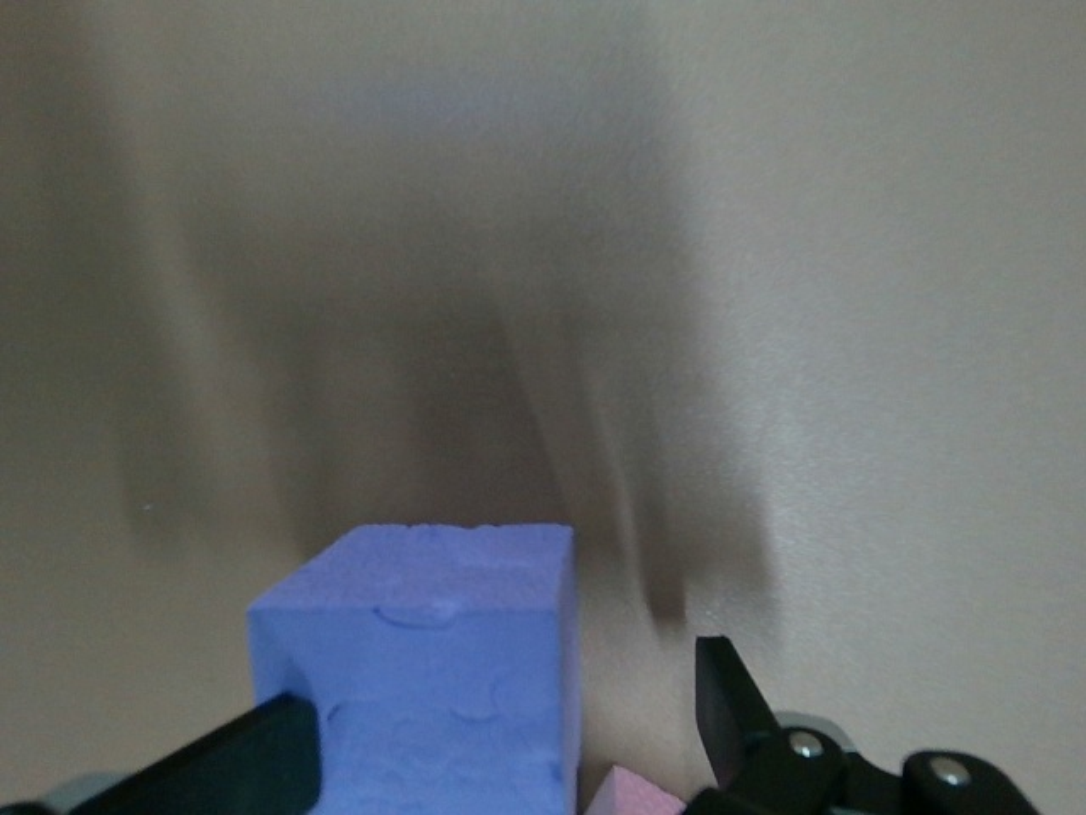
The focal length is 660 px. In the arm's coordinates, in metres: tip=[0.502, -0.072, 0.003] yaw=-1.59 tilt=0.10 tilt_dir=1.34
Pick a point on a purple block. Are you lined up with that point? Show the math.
Purple block: pixel (428, 637)
Spot straight below the gripper: (503, 649)
Error right in the image ≈ -0.005 m
Error up in the image ≈ 0.025 m
Image right, in the arm's axes = (cos(yaw), sin(yaw)) = (cos(-1.59), sin(-1.59)) = (-0.019, -1.000)
Image up, in the arm's axes = (-sin(yaw), cos(yaw)) = (1.000, -0.019)
Move = error right * image right + error up * image up = -0.005 * (-0.019, -1.000) + 0.025 * (1.000, -0.019) = (0.025, 0.005) m
New position = tip + move = (0.502, -0.072) + (0.025, 0.005) = (0.527, -0.067) m
Distance to move = sqrt(0.025^2 + 0.005^2) = 0.025 m
Lined up (within 0.02 m)? 0.025 >= 0.02, so no
